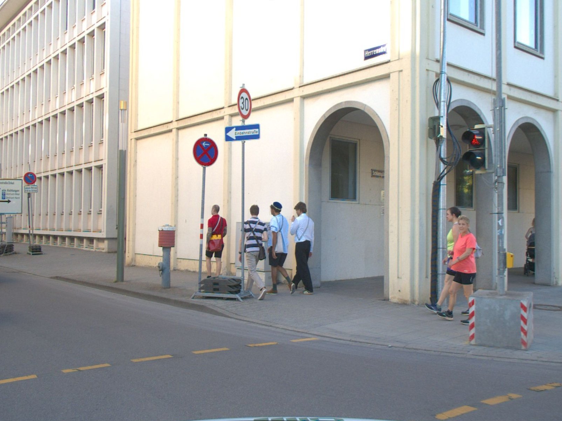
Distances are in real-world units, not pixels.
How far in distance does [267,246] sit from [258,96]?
14.0 ft

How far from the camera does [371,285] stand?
12.9 meters

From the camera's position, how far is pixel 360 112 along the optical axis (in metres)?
13.2

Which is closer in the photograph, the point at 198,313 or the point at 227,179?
the point at 198,313

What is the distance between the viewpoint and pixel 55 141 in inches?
1268

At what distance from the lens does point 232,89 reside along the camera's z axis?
14.9m

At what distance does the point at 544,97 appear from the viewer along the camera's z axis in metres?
13.4

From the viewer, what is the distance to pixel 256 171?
14.0 meters

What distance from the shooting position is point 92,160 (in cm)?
2771

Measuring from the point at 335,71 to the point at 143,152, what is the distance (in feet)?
29.4

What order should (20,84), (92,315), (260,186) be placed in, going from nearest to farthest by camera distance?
(92,315)
(260,186)
(20,84)

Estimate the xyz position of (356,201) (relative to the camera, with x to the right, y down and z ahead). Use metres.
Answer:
(1.90, -0.22, 14.33)

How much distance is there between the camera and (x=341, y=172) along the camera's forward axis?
59.4 ft

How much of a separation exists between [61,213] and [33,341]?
2555 cm

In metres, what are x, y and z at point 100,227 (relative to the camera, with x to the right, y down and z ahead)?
(-8.65, 0.78, 27.02)

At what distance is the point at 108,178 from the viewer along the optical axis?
25853 mm

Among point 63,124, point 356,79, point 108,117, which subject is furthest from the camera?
point 63,124

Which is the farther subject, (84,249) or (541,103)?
(84,249)

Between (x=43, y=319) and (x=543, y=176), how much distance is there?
11.6 m

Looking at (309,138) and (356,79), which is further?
(309,138)

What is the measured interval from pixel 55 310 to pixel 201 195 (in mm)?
6487

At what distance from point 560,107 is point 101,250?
2032 centimetres

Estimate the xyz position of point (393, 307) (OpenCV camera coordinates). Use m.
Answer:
(1.98, 1.62, 10.00)
